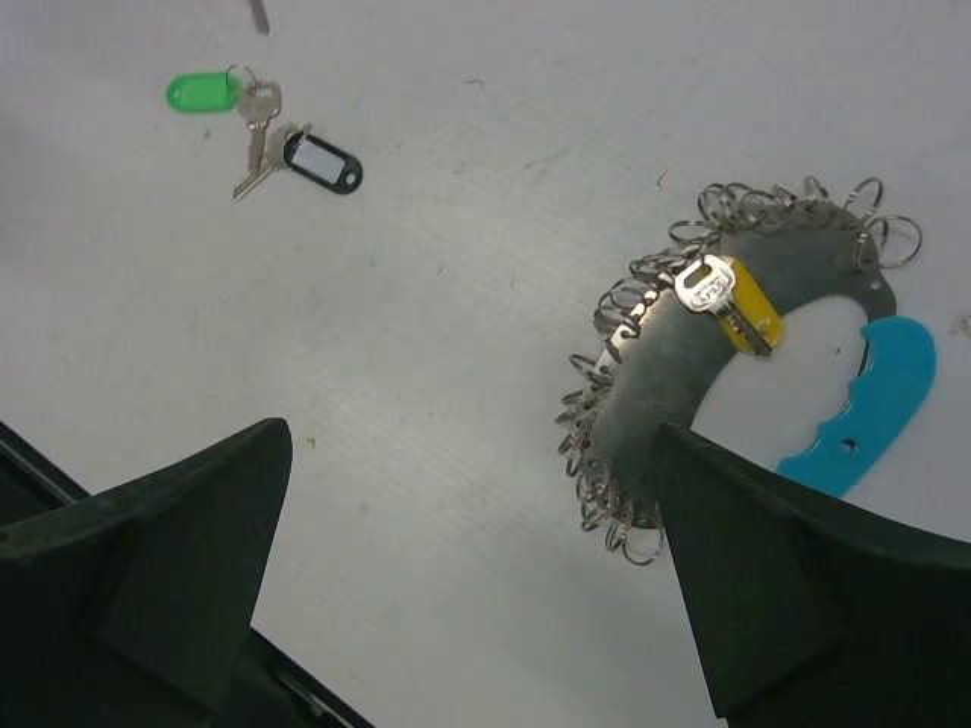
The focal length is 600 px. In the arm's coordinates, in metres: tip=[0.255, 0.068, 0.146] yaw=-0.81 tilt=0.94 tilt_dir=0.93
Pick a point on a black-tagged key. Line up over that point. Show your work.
Black-tagged key: at (311, 158)
Going straight down, the gripper lands at: (543, 415)
Gap right in the picture ≈ -0.126 m
Gap up in the picture ≈ 0.139 m
Picture right, in the arm's axes = (cos(yaw), sin(yaw)) = (cos(-0.81), sin(-0.81)) = (0.689, -0.724)
Picture up, in the arm's axes = (-sin(yaw), cos(yaw)) = (0.724, 0.689)
Move = gap right * picture right + gap up * picture up = -0.126 * (0.689, -0.724) + 0.139 * (0.724, 0.689) = (0.014, 0.187) m
Target = tip + move = (0.255, 0.068) + (0.014, 0.187) = (0.269, 0.255) m
Length of the move = sqrt(0.014^2 + 0.187^2) = 0.188 m
Lined up before moving (within 0.02 m)? 0.188 >= 0.02, so no
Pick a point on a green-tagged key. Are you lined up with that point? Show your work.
Green-tagged key: at (193, 91)
Going straight down, the gripper lands at: (543, 415)
Gap right in the picture ≈ -0.203 m
Gap up in the picture ≈ 0.187 m
Picture right, in the arm's axes = (cos(yaw), sin(yaw)) = (cos(-0.81), sin(-0.81)) = (0.689, -0.724)
Picture up, in the arm's axes = (-sin(yaw), cos(yaw)) = (0.724, 0.689)
Move = gap right * picture right + gap up * picture up = -0.203 * (0.689, -0.724) + 0.187 * (0.724, 0.689) = (-0.004, 0.276) m
Target = tip + move = (0.255, 0.068) + (-0.004, 0.276) = (0.251, 0.344) m
Length of the move = sqrt((-0.004)^2 + 0.276^2) = 0.276 m
Lined up (within 0.02 m)? 0.276 >= 0.02, so no
